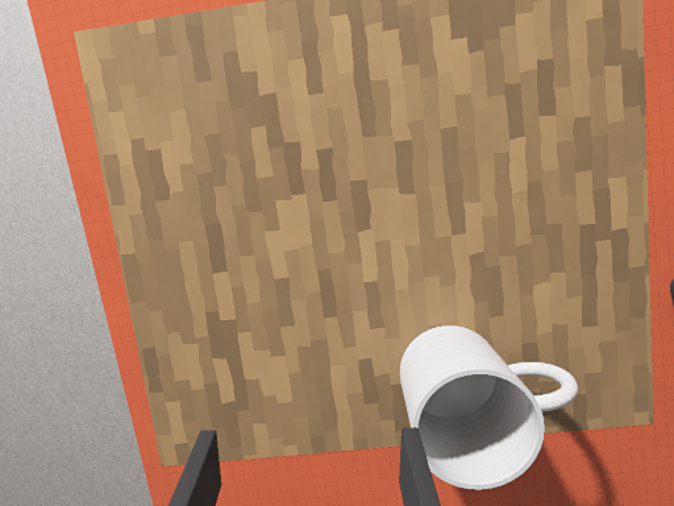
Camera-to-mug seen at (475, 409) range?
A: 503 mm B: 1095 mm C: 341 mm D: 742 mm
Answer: C: 341 mm
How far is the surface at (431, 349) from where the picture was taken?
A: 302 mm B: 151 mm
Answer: A: 302 mm
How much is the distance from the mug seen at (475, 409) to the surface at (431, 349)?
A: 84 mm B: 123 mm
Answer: A: 84 mm
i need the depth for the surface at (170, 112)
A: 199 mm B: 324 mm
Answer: B: 324 mm
